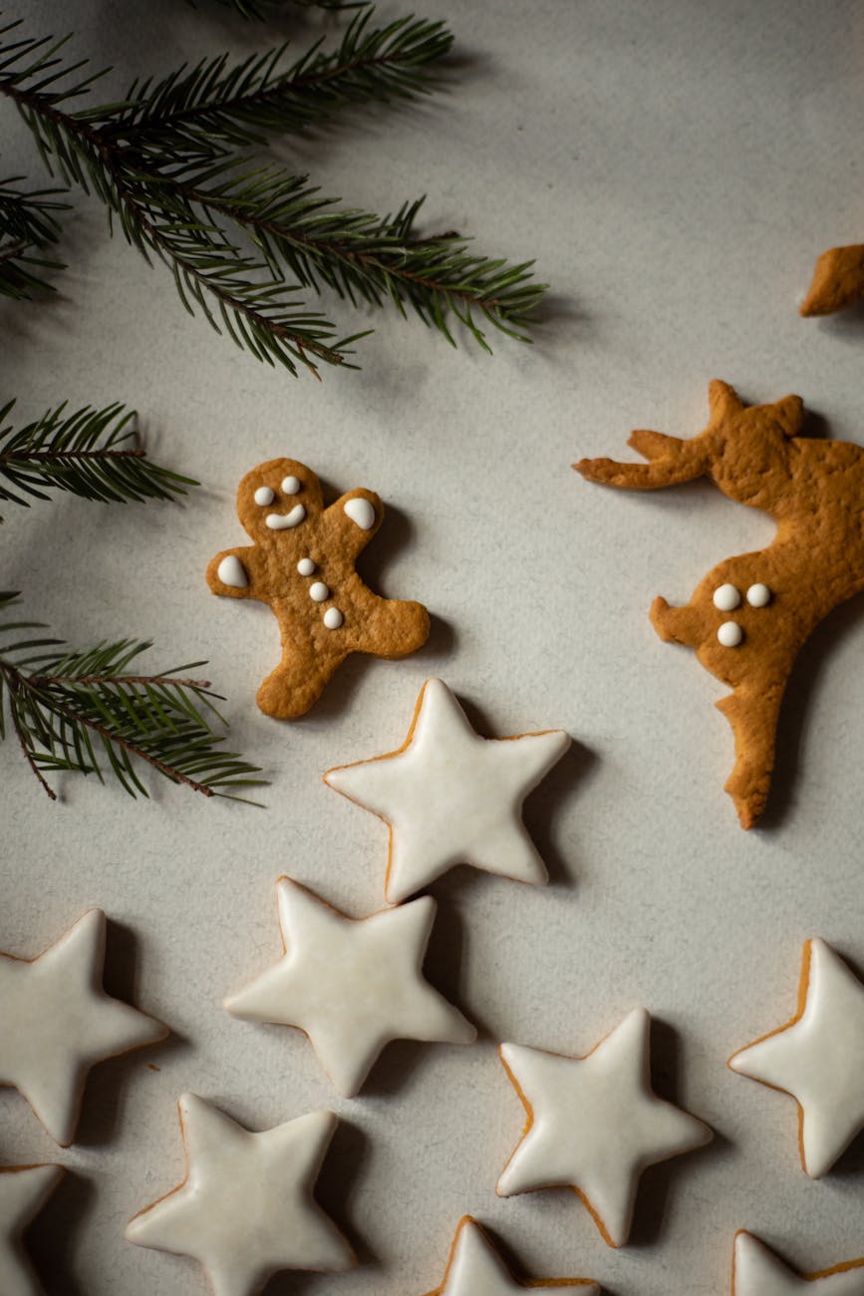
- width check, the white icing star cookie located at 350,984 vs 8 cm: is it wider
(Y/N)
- N.
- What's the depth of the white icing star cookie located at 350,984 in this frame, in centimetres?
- Looks like 45.3 cm.
